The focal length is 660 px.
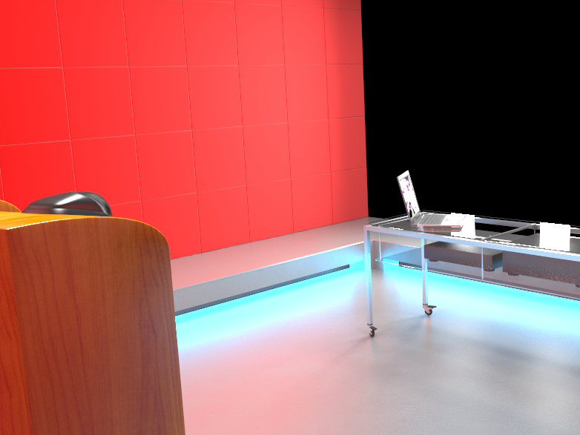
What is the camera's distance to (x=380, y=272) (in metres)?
5.44

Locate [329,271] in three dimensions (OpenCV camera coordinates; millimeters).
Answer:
(330, 452, 5503)

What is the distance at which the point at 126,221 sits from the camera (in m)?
0.75

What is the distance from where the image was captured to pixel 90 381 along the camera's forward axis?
0.71 m

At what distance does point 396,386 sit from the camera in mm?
3265

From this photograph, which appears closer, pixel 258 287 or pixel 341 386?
pixel 341 386

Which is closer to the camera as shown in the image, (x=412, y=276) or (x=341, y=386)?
(x=341, y=386)

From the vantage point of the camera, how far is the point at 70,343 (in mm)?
680

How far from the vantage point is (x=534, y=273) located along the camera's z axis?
10.7 feet

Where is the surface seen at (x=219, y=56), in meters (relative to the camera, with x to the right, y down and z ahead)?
(-0.57, -1.30, 5.30)

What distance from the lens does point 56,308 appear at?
0.66 m

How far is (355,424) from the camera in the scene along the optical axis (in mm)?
2896

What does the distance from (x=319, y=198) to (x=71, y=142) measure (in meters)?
2.44

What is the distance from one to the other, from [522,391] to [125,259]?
111 inches

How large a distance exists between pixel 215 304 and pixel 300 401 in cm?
174

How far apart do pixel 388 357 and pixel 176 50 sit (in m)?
2.87

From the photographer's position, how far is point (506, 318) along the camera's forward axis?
4.18m

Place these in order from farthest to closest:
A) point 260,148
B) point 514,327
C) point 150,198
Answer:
point 260,148 > point 150,198 > point 514,327

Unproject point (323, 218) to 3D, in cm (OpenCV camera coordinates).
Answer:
(32, 1, 623)

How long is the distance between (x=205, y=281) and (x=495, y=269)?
1914mm

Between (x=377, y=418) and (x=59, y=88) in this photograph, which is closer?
(x=377, y=418)

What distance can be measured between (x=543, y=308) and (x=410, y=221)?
1319 millimetres

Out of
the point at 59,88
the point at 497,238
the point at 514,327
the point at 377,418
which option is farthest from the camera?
the point at 59,88
